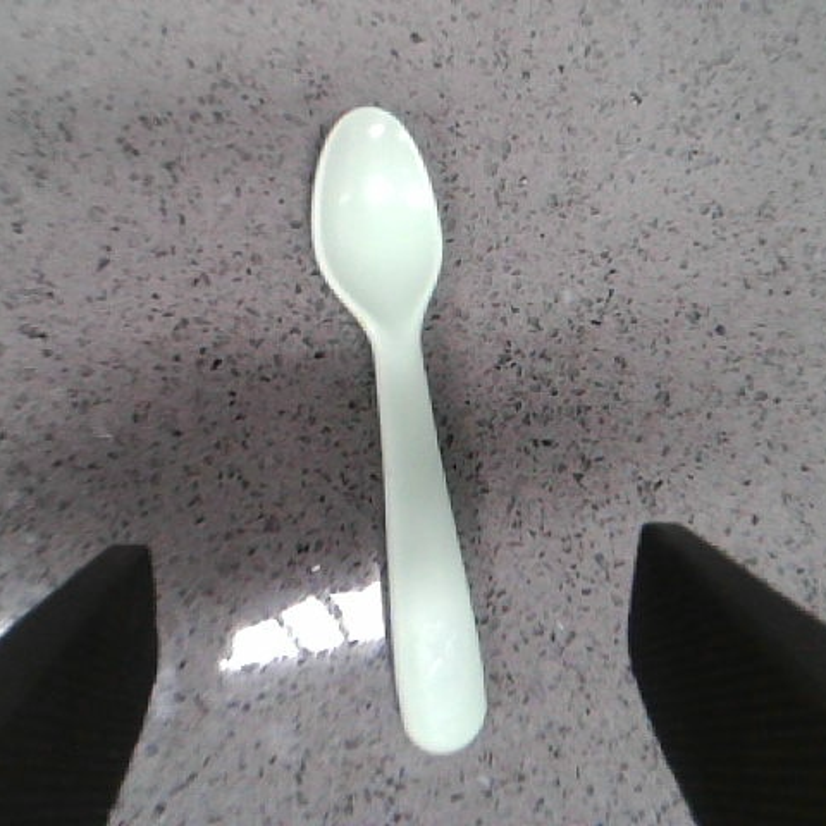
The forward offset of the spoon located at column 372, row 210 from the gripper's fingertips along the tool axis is 11.1cm.
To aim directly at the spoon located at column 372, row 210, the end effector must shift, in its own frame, up.
